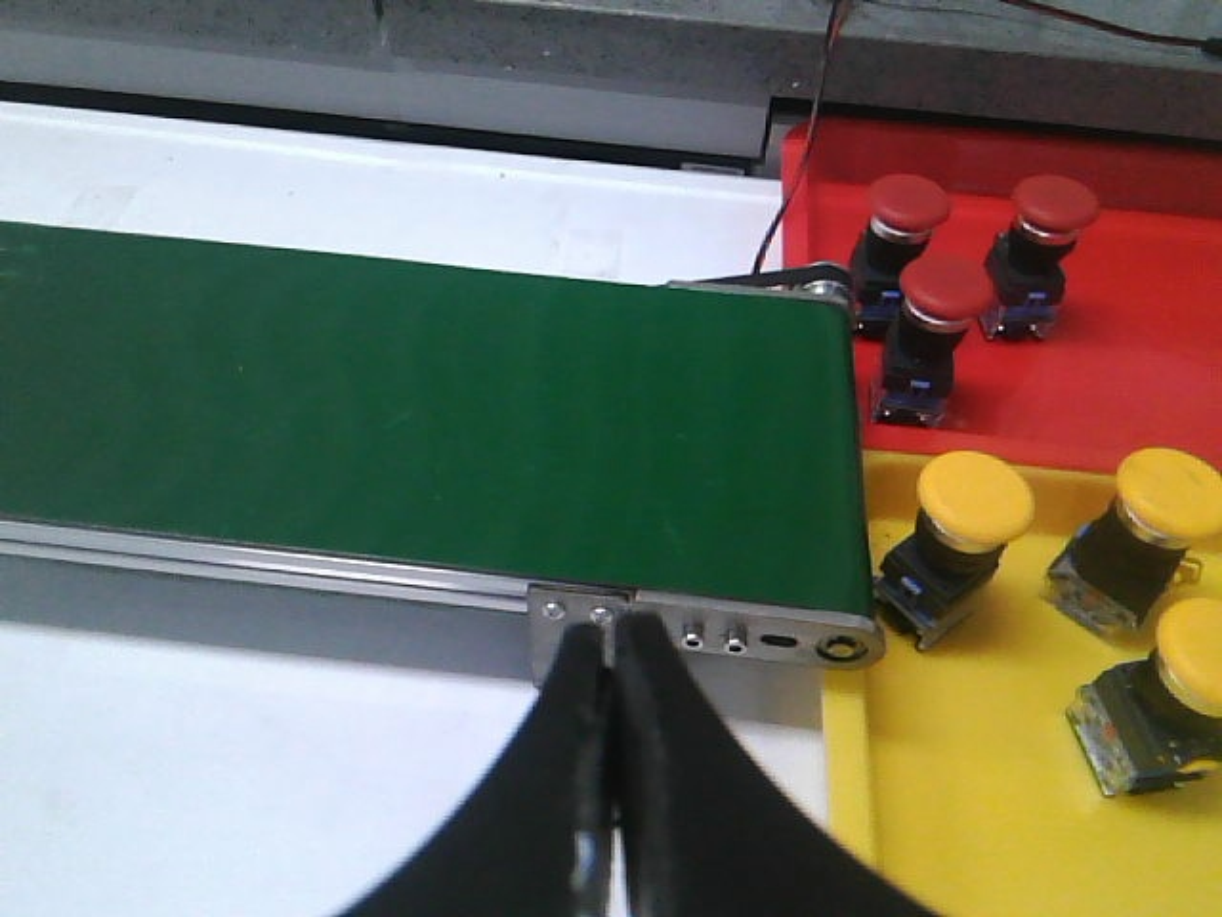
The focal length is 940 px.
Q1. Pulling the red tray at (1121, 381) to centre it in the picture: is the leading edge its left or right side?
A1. left

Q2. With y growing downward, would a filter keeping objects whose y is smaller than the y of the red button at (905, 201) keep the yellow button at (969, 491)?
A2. no

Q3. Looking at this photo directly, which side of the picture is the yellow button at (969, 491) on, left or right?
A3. right

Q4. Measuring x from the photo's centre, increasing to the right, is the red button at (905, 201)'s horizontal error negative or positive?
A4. positive

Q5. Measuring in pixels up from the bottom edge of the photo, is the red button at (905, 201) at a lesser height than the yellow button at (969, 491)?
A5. no

